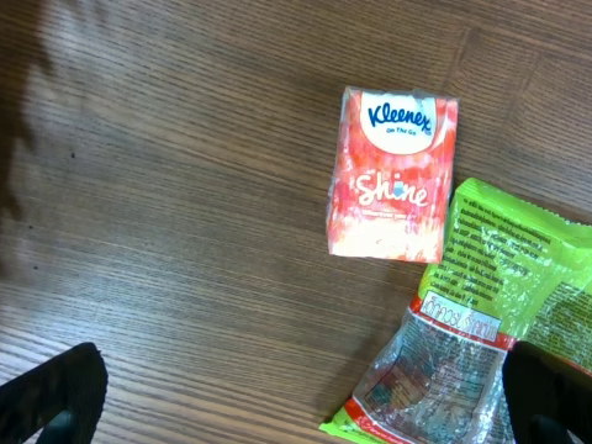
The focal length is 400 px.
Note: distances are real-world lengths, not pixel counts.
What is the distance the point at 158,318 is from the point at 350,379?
0.380ft

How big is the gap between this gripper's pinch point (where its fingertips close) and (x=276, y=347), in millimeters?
139

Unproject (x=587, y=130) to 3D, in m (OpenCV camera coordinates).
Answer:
(0.151, -0.047, 0.201)

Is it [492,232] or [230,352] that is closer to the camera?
[492,232]

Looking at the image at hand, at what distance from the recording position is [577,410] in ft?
0.225

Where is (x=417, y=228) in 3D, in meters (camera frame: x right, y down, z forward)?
(0.055, 0.003, 0.179)

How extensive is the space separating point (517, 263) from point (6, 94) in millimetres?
267

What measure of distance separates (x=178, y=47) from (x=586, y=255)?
23.0 centimetres

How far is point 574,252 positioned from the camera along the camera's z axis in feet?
0.655

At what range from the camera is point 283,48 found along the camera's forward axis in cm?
19.2

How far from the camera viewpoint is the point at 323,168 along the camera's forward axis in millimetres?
205

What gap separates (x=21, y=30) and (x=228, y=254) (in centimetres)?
14.5

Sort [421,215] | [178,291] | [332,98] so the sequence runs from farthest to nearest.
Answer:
[178,291]
[332,98]
[421,215]

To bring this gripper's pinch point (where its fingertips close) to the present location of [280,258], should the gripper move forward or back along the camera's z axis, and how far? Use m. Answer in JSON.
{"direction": "forward", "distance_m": 0.121}

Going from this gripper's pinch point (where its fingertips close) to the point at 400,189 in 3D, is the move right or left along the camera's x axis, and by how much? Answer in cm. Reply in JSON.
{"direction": "right", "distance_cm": 4.4}

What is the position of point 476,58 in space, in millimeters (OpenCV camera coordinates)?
(89, -80, 193)

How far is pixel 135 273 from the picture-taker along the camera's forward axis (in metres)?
0.219

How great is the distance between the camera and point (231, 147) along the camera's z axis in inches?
8.00

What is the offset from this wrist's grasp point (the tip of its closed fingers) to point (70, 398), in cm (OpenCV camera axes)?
(-4.8, 0.3, -1.2)

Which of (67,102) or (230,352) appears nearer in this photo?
(67,102)

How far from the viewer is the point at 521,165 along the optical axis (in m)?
0.205

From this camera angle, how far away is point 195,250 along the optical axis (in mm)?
216

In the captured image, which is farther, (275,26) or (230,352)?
(230,352)

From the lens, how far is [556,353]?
21.1cm

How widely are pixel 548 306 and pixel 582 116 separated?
10.0 cm

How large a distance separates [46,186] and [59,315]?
72 mm

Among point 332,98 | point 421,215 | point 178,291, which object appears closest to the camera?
point 421,215
